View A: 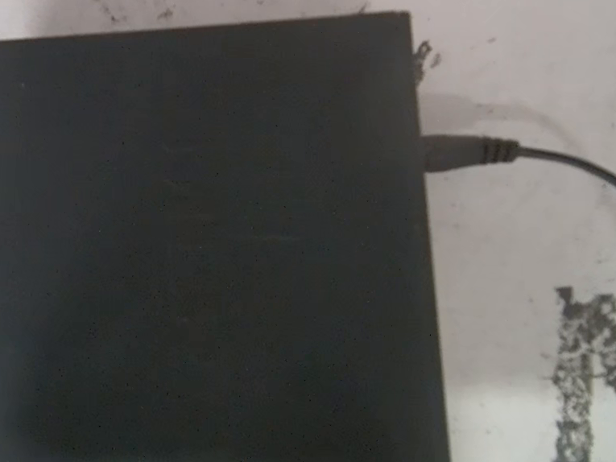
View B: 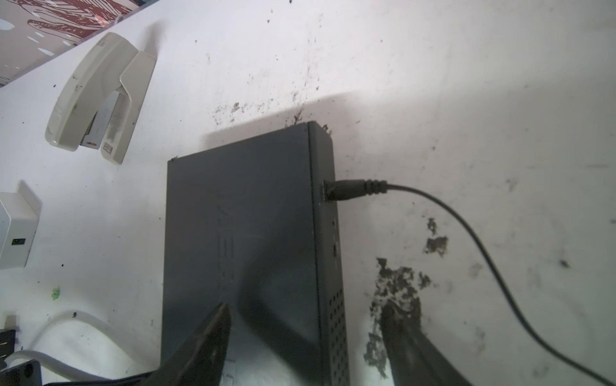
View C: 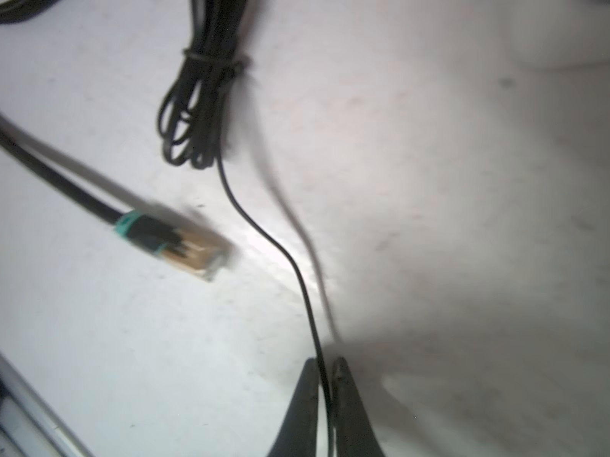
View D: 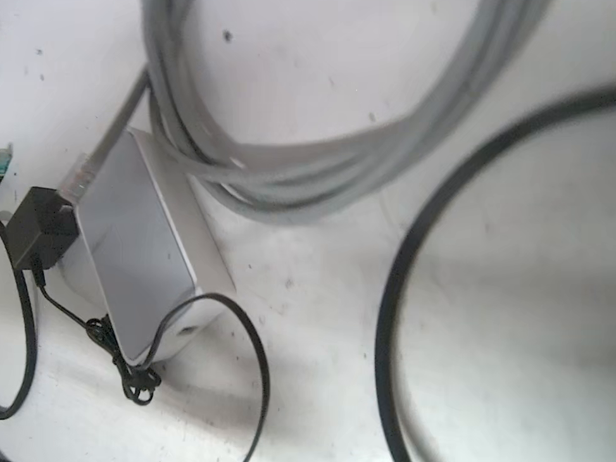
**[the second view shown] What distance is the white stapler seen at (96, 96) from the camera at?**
Roughly 17.8 centimeters.

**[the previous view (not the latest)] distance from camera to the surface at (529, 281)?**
Maybe 7.1 centimeters.

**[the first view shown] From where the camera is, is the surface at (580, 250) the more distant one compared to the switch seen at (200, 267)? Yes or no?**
Yes.

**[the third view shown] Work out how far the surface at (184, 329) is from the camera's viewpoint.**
I'd estimate 12.1 centimeters.

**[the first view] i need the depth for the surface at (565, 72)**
16.4 centimeters from the camera.

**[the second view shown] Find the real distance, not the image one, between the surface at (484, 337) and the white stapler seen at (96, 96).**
Just about 28.9 centimeters.

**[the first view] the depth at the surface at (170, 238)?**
That's 11.7 centimeters.

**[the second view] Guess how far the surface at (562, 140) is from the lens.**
That's 8.0 centimeters.

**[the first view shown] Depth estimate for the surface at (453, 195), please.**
15.6 centimeters or so.

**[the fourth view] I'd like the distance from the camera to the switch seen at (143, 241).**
That's 20.5 centimeters.

